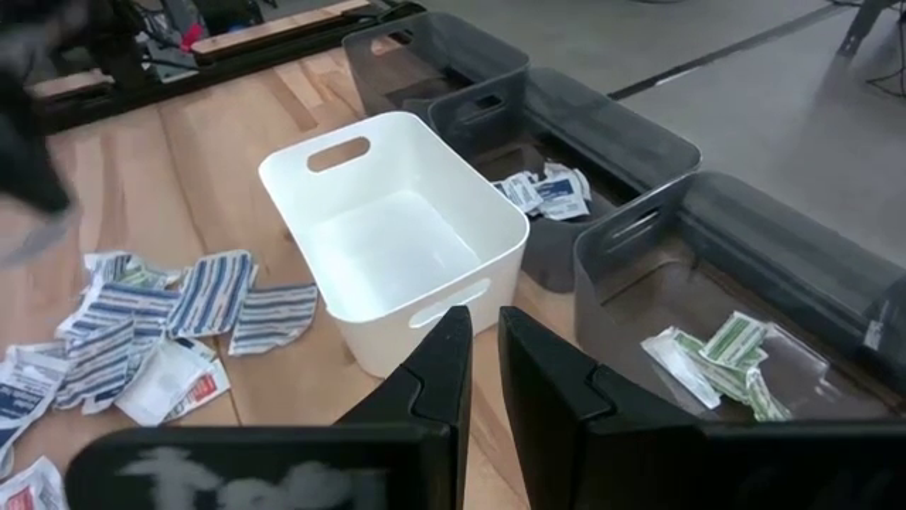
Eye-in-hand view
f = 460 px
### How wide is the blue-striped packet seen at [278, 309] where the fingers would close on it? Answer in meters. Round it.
0.06 m

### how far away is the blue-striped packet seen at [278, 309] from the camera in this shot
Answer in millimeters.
358 mm

